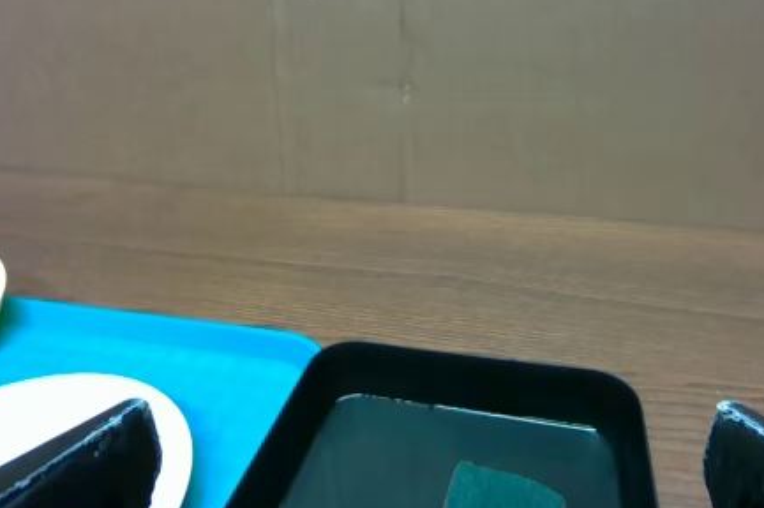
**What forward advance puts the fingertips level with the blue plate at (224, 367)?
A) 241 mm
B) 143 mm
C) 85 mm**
A) 241 mm

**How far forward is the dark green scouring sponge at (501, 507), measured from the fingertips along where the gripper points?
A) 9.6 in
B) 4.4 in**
B) 4.4 in

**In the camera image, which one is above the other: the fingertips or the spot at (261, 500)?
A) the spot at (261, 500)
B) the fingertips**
B) the fingertips

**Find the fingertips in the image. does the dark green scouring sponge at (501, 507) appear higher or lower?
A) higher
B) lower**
B) lower

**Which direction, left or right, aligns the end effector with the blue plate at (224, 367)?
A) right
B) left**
B) left

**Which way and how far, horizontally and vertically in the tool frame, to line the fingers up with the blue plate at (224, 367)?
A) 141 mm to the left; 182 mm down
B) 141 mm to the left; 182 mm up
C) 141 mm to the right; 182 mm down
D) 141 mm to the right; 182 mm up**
A) 141 mm to the left; 182 mm down

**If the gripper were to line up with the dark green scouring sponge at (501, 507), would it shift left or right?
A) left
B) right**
B) right

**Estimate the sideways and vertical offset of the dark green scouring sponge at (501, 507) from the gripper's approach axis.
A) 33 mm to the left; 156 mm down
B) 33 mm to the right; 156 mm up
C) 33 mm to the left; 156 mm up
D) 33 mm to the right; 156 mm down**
D) 33 mm to the right; 156 mm down

